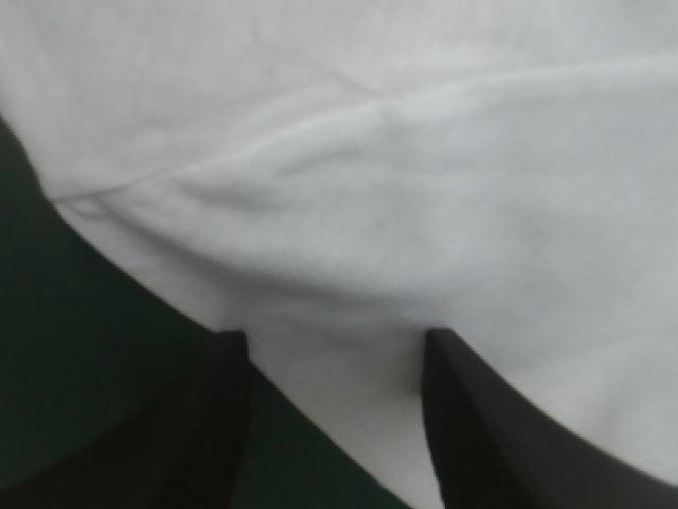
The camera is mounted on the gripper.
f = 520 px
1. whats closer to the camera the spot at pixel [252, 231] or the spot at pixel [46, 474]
The spot at pixel [46, 474]
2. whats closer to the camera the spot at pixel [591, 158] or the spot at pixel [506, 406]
The spot at pixel [506, 406]
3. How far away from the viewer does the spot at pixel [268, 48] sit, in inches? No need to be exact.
4 inches
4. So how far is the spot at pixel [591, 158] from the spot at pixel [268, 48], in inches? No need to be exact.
3 inches
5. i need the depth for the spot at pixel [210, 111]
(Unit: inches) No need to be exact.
4 inches
